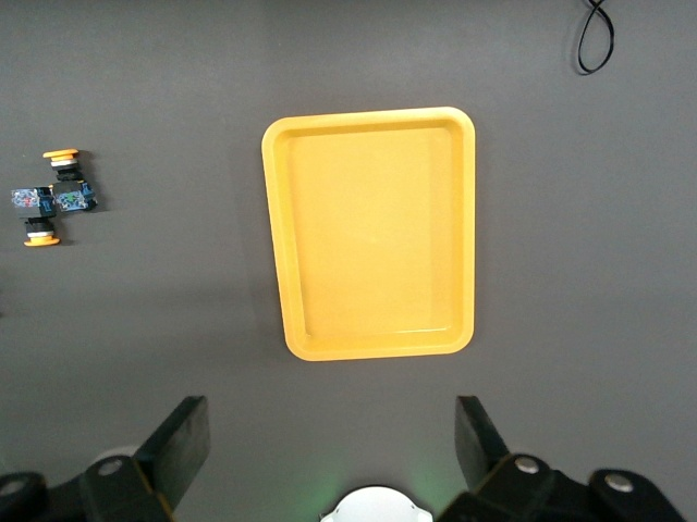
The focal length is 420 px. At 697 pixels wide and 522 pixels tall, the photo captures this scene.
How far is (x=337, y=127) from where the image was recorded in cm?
52.4

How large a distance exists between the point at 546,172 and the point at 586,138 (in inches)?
2.52

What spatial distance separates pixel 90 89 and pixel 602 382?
0.829m

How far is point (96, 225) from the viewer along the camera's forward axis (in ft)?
1.917

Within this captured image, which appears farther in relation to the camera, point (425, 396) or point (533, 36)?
point (425, 396)

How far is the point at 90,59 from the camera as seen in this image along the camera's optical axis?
0.526 meters

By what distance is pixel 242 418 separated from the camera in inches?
26.10

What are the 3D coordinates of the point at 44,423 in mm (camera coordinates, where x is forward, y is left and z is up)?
(671, 495, -259)

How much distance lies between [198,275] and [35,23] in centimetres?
36.7

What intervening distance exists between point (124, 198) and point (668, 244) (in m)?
0.751

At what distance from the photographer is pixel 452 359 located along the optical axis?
629mm

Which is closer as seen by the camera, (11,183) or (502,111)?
(502,111)

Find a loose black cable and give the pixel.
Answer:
(594, 39)

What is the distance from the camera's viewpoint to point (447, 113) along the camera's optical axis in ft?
1.672

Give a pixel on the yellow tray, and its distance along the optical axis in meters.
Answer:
[370,234], 0.578 meters

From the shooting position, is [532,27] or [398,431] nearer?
[532,27]

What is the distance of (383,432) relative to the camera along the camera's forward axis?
666mm

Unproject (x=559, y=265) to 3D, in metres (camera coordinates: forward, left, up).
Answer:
(0.588, -0.291, -0.005)

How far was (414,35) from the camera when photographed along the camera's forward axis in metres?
0.512
